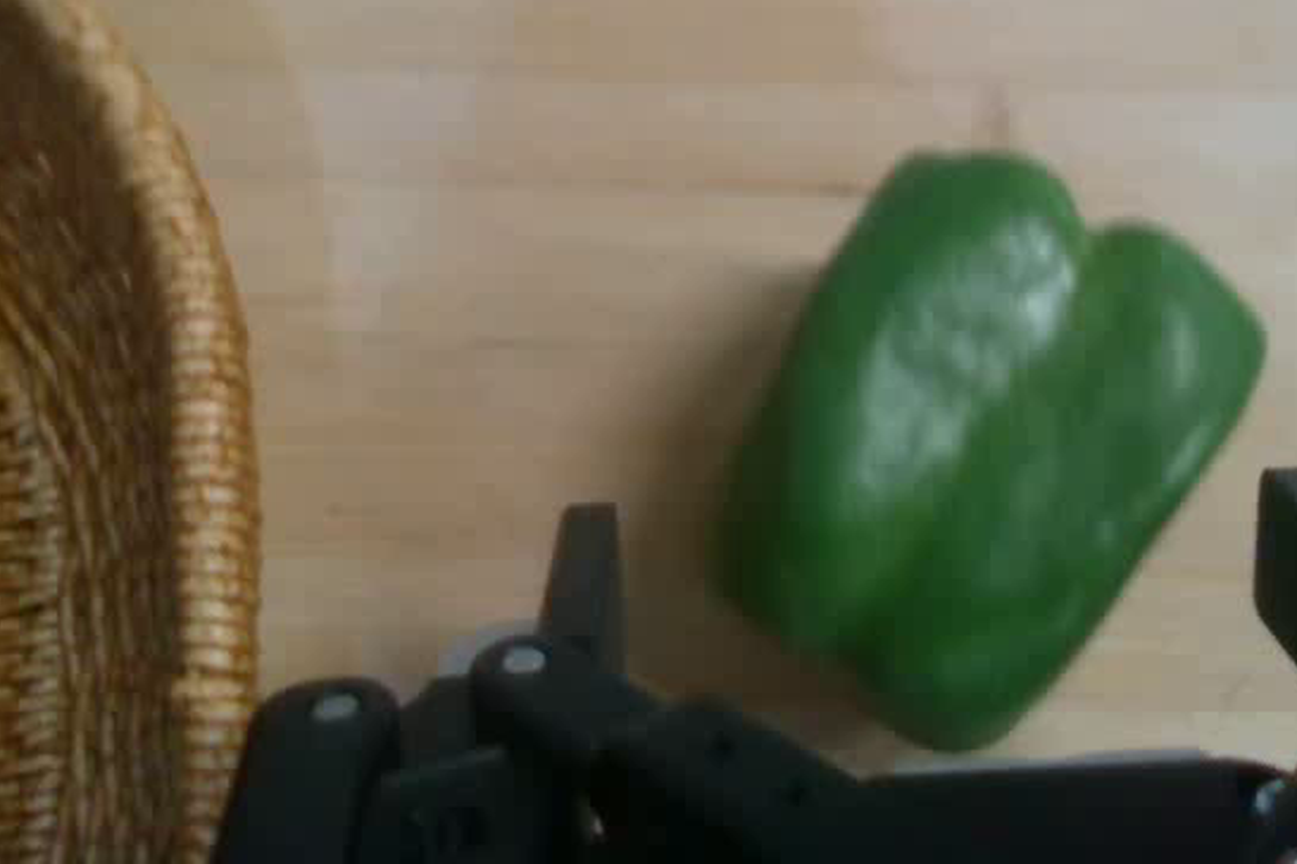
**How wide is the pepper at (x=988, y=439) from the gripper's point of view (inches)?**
Maybe 2.4 in.

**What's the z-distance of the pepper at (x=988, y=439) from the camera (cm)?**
About 21.0 cm from the camera.

